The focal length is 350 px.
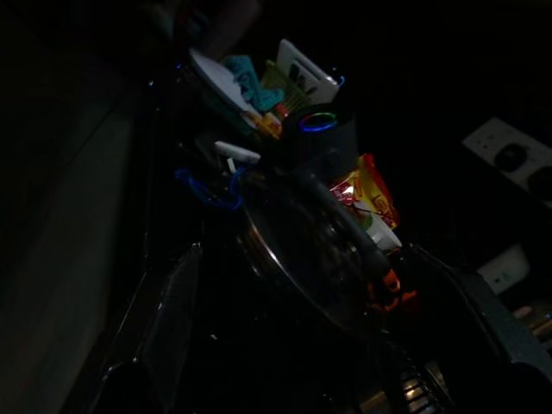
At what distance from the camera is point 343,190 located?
69.2 cm

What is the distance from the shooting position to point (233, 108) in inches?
30.17

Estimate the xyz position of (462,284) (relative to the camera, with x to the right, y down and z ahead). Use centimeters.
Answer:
(4.3, 1.9, 8.1)

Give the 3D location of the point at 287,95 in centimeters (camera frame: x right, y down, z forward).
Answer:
(2.8, -28.1, 92.6)

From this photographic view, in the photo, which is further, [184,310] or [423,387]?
[423,387]

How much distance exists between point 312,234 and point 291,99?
534 millimetres

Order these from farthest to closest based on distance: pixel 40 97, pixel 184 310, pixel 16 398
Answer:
1. pixel 40 97
2. pixel 16 398
3. pixel 184 310

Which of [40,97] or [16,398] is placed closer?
[16,398]

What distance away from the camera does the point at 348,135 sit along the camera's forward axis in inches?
25.92

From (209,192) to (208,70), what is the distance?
47.0 cm

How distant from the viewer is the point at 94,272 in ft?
1.196

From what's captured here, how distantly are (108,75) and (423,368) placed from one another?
0.652 metres

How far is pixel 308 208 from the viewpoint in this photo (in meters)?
0.534

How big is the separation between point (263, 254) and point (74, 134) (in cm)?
51.1

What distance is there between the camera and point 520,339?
0.215 feet

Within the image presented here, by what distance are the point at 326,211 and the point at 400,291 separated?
0.588 feet

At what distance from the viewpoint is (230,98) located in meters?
0.751

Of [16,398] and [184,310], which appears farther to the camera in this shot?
[16,398]

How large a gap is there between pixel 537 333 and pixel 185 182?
36.8cm

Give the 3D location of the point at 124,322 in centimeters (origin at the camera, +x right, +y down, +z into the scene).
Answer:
(-3.0, 2.4, 6.9)

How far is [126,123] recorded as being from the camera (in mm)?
631

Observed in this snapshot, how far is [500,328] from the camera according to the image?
0.068 metres

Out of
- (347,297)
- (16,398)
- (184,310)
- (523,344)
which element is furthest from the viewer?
(347,297)
